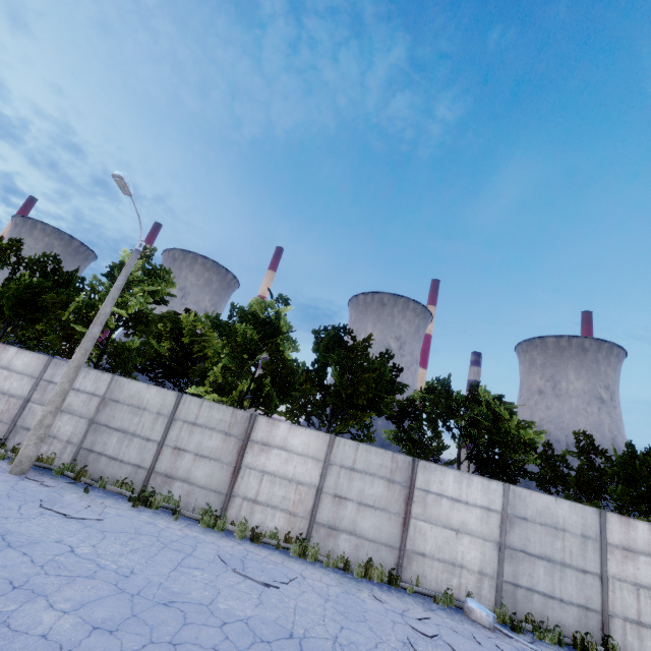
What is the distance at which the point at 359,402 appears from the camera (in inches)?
580

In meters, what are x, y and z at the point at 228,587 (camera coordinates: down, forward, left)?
(5.71, 7.09, 2.12)

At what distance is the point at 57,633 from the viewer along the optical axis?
15.0 feet

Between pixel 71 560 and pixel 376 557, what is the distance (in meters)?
8.32

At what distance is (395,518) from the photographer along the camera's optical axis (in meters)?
10.9

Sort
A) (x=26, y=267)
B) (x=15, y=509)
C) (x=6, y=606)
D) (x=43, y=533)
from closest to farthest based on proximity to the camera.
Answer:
(x=6, y=606) → (x=43, y=533) → (x=15, y=509) → (x=26, y=267)

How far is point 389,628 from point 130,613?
5411 mm

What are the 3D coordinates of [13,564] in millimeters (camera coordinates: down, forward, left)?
(4262, 5816, 5571)

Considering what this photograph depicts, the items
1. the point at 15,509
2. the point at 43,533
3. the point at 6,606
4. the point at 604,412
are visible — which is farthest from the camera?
the point at 604,412

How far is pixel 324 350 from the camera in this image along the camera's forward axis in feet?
57.6

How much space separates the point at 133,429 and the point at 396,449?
65.4 meters

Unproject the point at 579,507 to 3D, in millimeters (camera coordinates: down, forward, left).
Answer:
(5979, 10719, -8357)

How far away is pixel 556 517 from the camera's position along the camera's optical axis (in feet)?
34.9

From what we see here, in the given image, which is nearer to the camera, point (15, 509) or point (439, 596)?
point (15, 509)

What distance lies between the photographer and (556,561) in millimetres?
10227

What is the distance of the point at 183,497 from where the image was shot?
449 inches

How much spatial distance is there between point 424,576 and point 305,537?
3.92 meters

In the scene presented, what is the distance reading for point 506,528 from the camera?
1055 cm

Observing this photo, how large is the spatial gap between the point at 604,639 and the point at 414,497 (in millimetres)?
6047

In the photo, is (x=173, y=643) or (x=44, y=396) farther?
(x=44, y=396)

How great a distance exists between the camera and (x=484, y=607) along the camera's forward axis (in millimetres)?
9047

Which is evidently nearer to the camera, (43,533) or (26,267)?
(43,533)

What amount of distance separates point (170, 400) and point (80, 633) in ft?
27.4
